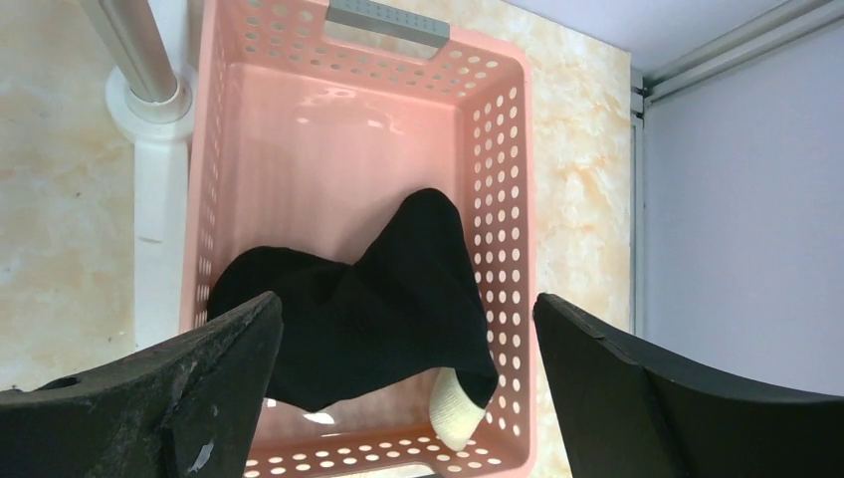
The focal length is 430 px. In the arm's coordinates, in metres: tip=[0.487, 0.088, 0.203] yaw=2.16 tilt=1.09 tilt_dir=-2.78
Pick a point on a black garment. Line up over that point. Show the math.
Black garment: at (385, 321)
Where the gripper would land: (338, 308)
Error right in the picture ≈ 0.026 m
Error up in the picture ≈ -0.008 m
Picture right, in the arm's axes = (cos(yaw), sin(yaw)) = (cos(2.16), sin(2.16)) = (-0.556, 0.831)
Picture up, in the arm's axes = (-sin(yaw), cos(yaw)) = (-0.831, -0.556)
Move = error right * picture right + error up * picture up = 0.026 * (-0.556, 0.831) + (-0.008) * (-0.831, -0.556) = (-0.008, 0.026) m
Goal = tip + move = (0.487, 0.088) + (-0.008, 0.026) = (0.479, 0.114) m
Distance to move = sqrt((-0.008)^2 + 0.026^2) = 0.027 m
Lined up to begin with (within 0.02 m)? 0.027 >= 0.02, so no
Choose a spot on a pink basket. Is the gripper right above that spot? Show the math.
Pink basket: at (341, 123)
Where the gripper would land: (338, 308)
Error right in the picture ≈ 0.012 m
Error up in the picture ≈ 0.141 m
Picture right, in the arm's axes = (cos(yaw), sin(yaw)) = (cos(2.16), sin(2.16)) = (-0.556, 0.831)
Picture up, in the arm's axes = (-sin(yaw), cos(yaw)) = (-0.831, -0.556)
Move = error right * picture right + error up * picture up = 0.012 * (-0.556, 0.831) + 0.141 * (-0.831, -0.556) = (-0.124, -0.068) m
Goal = tip + move = (0.487, 0.088) + (-0.124, -0.068) = (0.363, 0.020) m
Distance to move = sqrt((-0.124)^2 + (-0.068)^2) = 0.141 m
Lined up (within 0.02 m)? 0.141 >= 0.02, so no
